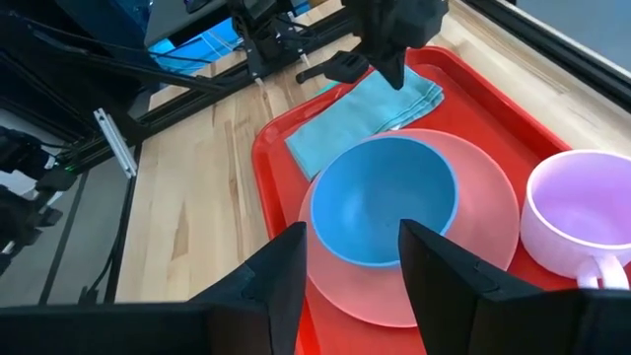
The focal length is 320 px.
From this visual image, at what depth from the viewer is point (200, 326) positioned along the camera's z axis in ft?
0.115

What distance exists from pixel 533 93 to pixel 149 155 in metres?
0.696

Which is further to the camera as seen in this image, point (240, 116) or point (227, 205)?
point (240, 116)

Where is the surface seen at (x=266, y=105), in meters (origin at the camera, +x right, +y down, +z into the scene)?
(-0.106, -0.141, 0.623)

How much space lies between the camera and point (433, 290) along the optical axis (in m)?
0.078

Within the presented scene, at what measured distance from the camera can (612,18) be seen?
59.48 inches

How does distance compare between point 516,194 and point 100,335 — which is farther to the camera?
point 516,194

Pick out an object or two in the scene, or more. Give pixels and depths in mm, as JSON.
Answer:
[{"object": "bowl", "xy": [385, 198], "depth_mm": 383}]

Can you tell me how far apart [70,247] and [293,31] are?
6.842 ft

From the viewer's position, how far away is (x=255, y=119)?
23.97 inches

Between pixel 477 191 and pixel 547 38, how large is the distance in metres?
0.273

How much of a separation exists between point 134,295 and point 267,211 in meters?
0.239

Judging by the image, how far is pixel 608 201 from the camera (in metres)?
0.276

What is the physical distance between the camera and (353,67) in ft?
1.239

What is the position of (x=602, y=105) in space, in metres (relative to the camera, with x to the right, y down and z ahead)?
(0.328, -0.085, 0.370)

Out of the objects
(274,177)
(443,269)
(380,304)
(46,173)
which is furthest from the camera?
(46,173)

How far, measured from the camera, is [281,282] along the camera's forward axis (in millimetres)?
67

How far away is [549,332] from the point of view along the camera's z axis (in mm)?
44
